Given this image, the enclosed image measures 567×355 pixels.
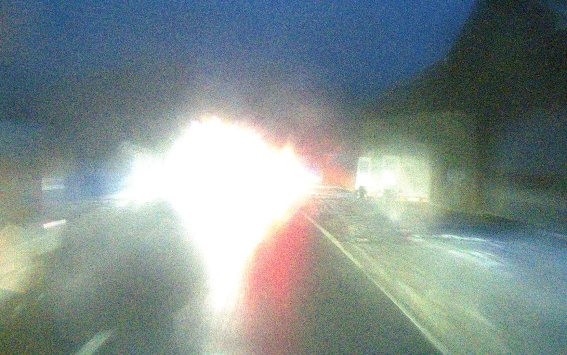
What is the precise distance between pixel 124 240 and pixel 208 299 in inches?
116

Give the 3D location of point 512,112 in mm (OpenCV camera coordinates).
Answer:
(8825, -2401, 21066)

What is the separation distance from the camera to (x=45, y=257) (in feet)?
19.6

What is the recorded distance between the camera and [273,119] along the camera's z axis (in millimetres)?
52934

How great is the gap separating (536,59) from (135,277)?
1595 centimetres

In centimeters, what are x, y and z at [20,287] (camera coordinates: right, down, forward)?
(-246, 98, 524)

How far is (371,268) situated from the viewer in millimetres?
8646

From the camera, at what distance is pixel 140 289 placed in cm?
708

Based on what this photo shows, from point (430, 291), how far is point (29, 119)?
4.83 metres

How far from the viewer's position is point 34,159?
18.9 ft

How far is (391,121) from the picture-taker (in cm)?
3359

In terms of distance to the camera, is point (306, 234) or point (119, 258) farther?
point (306, 234)

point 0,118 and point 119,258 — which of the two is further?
point 119,258

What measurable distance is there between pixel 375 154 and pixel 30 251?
26137mm

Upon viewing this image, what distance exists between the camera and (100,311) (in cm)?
611

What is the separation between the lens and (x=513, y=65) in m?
20.1

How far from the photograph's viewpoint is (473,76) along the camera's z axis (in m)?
23.0

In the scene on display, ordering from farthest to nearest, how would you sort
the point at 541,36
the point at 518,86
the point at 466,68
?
the point at 466,68 → the point at 518,86 → the point at 541,36

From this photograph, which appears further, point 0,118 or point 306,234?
point 306,234

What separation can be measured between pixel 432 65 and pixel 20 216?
75.4ft

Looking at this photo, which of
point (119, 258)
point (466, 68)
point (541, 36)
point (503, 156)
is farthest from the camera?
point (466, 68)

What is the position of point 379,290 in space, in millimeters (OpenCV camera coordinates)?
(1232, 1386, 7096)

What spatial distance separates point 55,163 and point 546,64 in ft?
54.4
